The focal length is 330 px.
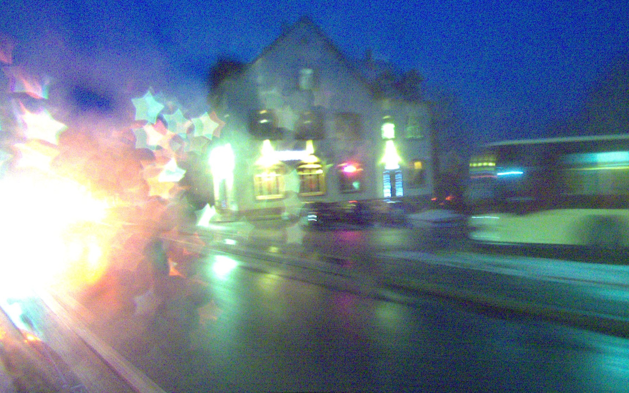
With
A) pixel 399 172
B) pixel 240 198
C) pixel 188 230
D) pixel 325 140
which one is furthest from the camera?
pixel 399 172

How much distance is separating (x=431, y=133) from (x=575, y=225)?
24.0 metres

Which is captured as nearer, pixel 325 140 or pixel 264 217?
pixel 264 217

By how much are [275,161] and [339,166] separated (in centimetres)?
544

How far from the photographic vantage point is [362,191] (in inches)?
1078

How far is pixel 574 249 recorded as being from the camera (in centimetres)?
809

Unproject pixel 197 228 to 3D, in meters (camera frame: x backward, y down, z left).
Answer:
(-15.77, 1.54, 5.43)

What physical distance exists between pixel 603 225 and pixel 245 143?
65.5ft

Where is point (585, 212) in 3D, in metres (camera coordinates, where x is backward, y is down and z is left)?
(-8.02, 0.40, -6.78)

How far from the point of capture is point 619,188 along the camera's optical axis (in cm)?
785

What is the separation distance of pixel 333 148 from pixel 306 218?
8.85 metres

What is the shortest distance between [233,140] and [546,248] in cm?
1943

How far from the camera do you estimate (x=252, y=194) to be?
2372cm

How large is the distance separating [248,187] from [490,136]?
17.4 m

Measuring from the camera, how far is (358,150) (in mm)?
27215

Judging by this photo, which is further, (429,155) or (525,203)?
(429,155)

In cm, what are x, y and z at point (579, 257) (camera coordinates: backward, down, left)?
(-780, 145, -643)

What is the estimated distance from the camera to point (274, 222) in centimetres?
2122

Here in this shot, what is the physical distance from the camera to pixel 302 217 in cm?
1952

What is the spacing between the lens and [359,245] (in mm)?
9771

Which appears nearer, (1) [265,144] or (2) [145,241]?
(2) [145,241]

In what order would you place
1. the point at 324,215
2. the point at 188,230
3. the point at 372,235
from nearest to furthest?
the point at 372,235
the point at 188,230
the point at 324,215

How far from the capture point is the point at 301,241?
411 inches
